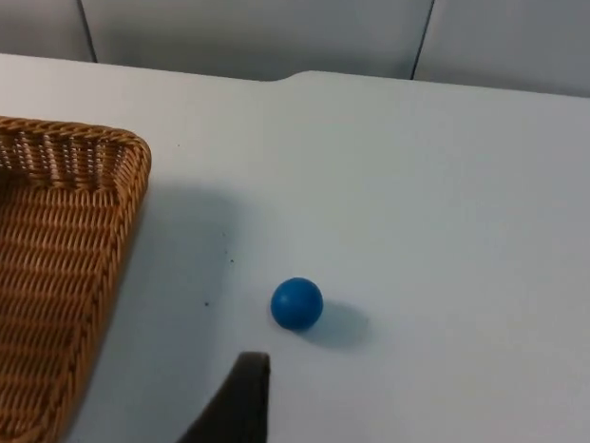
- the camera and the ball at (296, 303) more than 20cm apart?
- yes
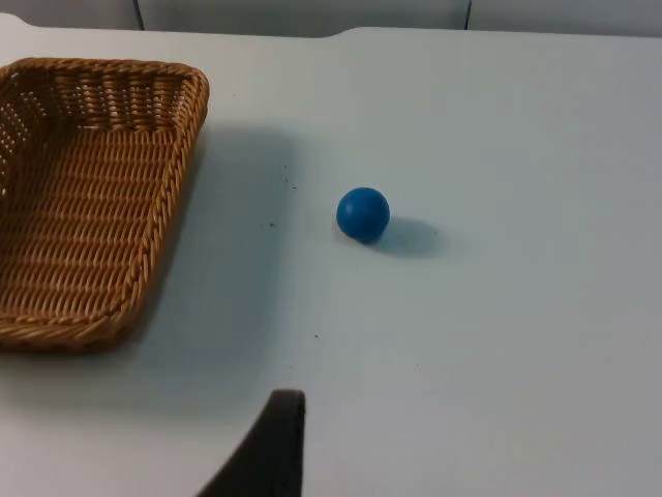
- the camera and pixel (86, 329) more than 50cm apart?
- no
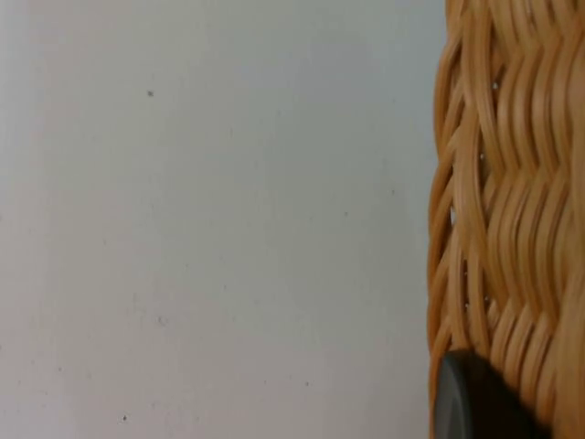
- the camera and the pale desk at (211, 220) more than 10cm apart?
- yes
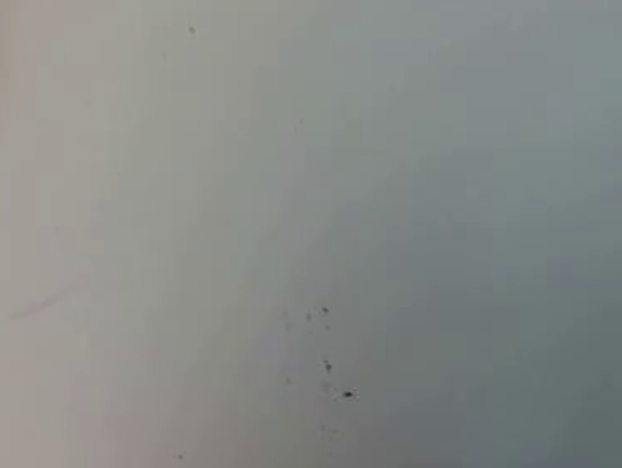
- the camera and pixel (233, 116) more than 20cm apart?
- yes
